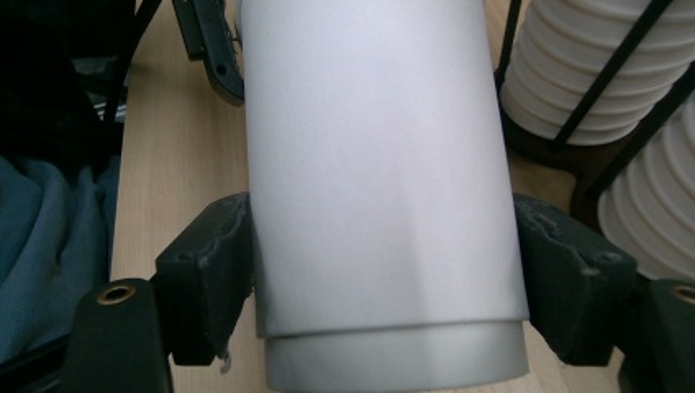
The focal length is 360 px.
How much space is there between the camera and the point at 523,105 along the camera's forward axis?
0.22 meters

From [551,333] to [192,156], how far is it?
25.8 cm

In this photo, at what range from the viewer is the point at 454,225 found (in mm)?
75

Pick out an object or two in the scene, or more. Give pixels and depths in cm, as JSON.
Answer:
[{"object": "cup", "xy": [381, 179], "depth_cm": 7.5}]

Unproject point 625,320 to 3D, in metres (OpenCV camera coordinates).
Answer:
(0.052, 0.023, 0.066)

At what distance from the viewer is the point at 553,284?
75 millimetres

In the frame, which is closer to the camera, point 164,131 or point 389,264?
point 389,264

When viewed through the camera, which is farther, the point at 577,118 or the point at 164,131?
the point at 164,131

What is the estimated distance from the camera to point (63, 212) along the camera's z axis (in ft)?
0.81

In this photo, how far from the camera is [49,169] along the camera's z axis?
265mm

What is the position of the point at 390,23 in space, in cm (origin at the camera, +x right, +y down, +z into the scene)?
(1.0, -3.9, 8.0)

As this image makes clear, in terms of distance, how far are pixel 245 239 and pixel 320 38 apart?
1.96 inches

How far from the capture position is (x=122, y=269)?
228 millimetres

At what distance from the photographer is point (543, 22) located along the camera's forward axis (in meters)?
0.18

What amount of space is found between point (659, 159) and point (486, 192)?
0.13 metres

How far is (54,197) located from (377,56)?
0.898 ft

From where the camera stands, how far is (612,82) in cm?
17.9

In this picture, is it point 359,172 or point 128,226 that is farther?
point 128,226
